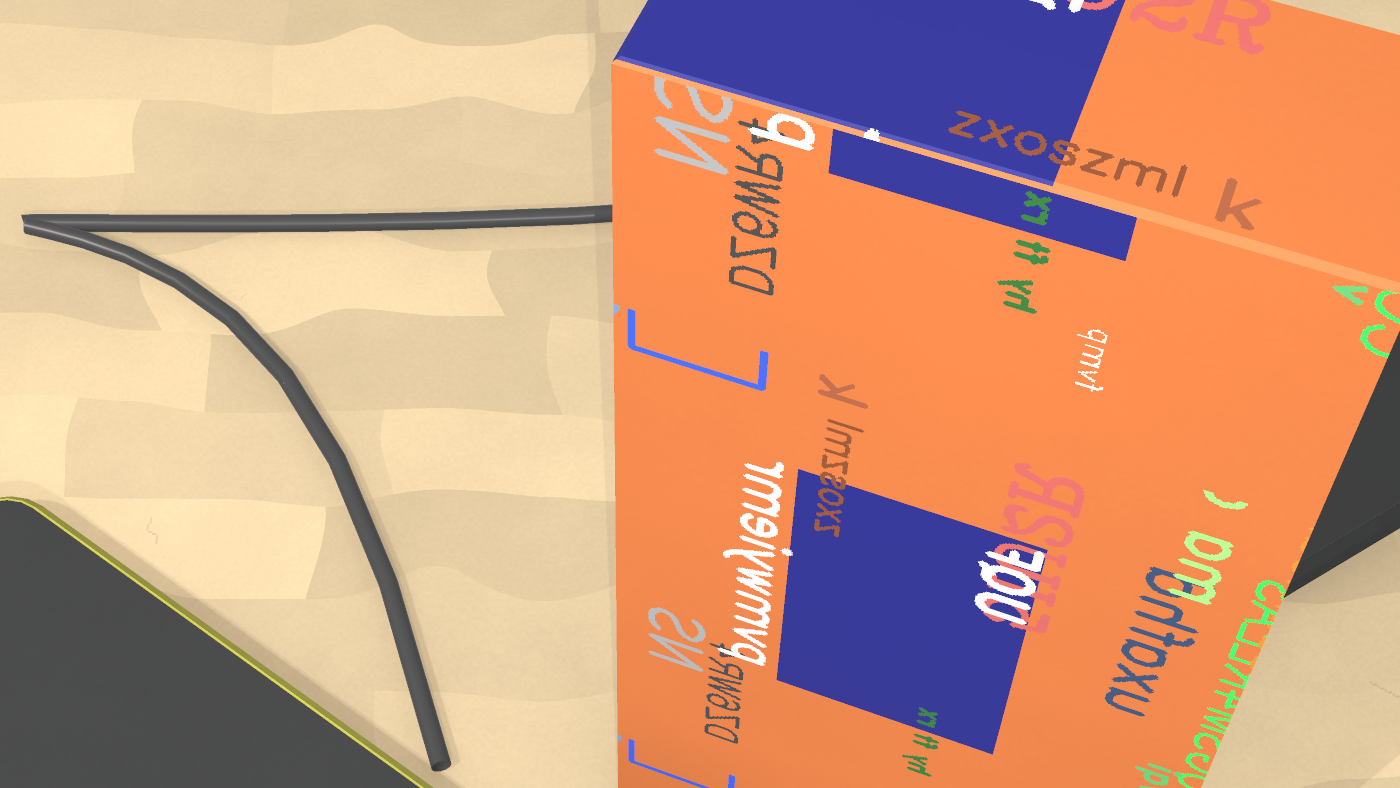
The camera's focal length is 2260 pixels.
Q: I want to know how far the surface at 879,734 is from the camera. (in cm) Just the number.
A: 33.4
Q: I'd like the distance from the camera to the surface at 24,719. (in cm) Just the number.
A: 38.5
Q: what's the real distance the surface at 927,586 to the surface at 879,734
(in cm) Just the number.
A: 4.3
